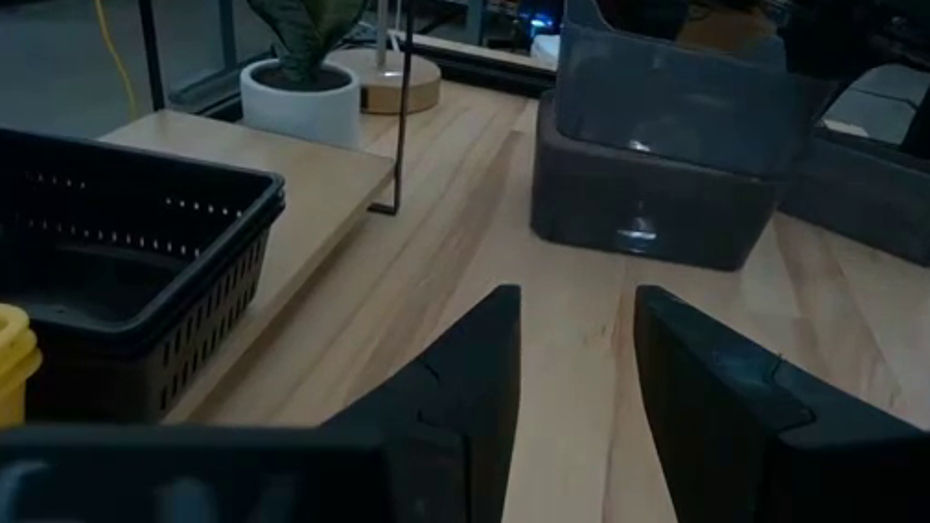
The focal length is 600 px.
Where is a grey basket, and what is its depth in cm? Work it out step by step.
Position in the image: (687, 105)
Opposite edges: (561, 59), (802, 146)
Span in the image = sqrt((802 - 561)^2 + (146 - 59)^2) = 256 px
Actual span ≈ 18.4 cm
Depth = focal length * actual span / span in the image = 600 * 18.4 / 256 = 43.1 cm
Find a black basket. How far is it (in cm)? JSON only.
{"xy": [104, 234], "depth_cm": 31.9}
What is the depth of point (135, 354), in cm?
19.0
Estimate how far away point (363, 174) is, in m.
0.422
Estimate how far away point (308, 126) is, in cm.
46.7
